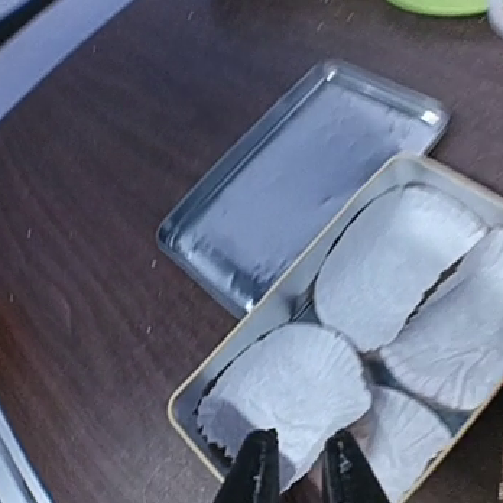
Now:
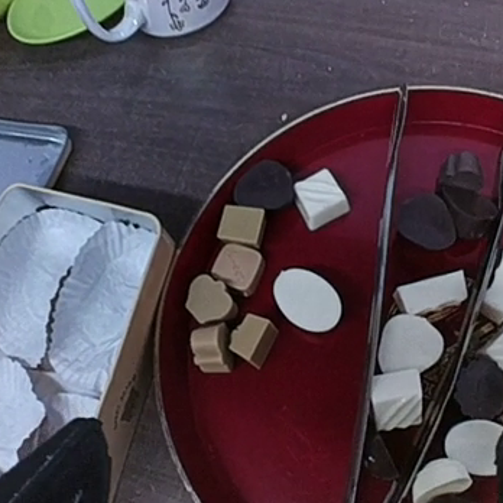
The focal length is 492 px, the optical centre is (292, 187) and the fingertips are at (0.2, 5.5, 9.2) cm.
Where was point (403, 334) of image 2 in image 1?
out of view
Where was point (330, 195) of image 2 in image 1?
out of view
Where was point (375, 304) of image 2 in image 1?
out of view
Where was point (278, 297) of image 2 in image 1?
out of view
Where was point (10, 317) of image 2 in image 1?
[343, 286]
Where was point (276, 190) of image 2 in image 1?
out of view
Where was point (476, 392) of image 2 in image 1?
out of view
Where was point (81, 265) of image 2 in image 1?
[463, 263]
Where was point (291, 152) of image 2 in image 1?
out of view
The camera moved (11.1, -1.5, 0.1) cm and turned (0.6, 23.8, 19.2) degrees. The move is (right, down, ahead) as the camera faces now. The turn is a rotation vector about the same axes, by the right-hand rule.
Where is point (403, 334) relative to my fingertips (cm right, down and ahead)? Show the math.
Same point in image 1: out of view, so can't triangulate
Estimated depth ≈ 22.8 cm
Right of the camera ≈ 5.4 cm
Down from the camera ≈ 7.2 cm
Offset = (right, down, depth) - fingertips = (5.4, 7.2, 22.8) - (0.2, 5.5, 9.2) = (5.2, 1.7, 13.6) cm
Between the fingers? no
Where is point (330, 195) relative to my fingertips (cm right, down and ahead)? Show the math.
Same point in image 1: out of view, so can't triangulate
Estimated depth ≈ 27.4 cm
Right of the camera = (x - centre x) × depth / focal length = (330 - 292) × 27.4 / 492 = 2.1 cm
Down from the camera = (y - centre y) × depth / focal length = (195 - 187) × 27.4 / 492 = 0.4 cm
Offset = (right, down, depth) - fingertips = (2.1, 0.4, 27.4) - (0.2, 5.5, 9.2) = (1.9, -5.1, 18.2) cm
Between the fingers? no
